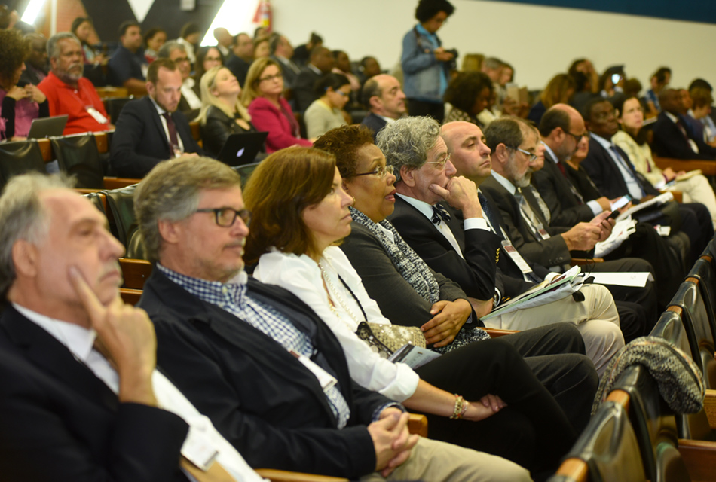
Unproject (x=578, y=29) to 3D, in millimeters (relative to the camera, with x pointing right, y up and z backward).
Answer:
(3717, 3564, -11484)

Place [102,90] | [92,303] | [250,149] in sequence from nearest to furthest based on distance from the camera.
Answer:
[92,303], [250,149], [102,90]

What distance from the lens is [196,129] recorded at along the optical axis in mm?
4797

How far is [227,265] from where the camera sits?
1381 mm

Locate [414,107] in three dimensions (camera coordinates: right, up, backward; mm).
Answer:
(487, 1144, -5824)

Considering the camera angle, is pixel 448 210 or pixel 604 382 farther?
pixel 448 210

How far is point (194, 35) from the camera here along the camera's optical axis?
914 cm

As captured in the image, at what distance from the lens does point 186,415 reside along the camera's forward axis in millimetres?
1183

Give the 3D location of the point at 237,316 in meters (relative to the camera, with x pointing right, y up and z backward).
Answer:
(-0.25, -0.16, -1.42)

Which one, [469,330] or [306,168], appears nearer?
[306,168]

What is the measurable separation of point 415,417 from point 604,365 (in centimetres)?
116

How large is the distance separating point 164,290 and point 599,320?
176 centimetres

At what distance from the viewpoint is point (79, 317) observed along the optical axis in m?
1.11

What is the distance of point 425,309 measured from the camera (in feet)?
6.86

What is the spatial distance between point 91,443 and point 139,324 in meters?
0.19

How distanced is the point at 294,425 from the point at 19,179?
0.70 metres

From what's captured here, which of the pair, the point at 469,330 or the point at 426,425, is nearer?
the point at 426,425

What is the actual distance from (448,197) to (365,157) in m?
0.43

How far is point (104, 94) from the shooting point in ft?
22.4

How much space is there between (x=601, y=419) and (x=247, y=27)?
1239 cm

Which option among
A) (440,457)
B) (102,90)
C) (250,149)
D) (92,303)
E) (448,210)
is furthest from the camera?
(102,90)

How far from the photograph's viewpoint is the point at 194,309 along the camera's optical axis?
4.45 feet

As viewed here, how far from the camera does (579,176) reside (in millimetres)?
4602
